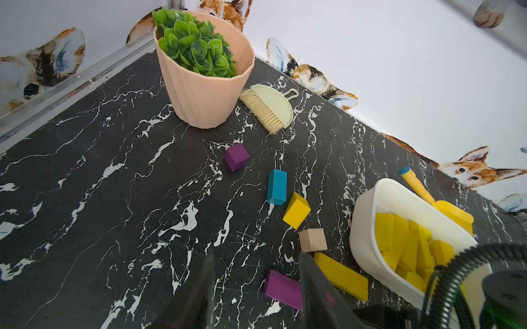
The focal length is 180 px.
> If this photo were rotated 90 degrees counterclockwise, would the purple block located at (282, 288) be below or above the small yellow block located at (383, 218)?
below
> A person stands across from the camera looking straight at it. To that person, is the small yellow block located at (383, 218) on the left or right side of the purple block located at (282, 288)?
left
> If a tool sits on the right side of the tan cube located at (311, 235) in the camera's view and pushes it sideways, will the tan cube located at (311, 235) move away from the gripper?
no
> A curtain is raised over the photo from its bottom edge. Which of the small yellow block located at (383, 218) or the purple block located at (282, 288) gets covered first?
the purple block
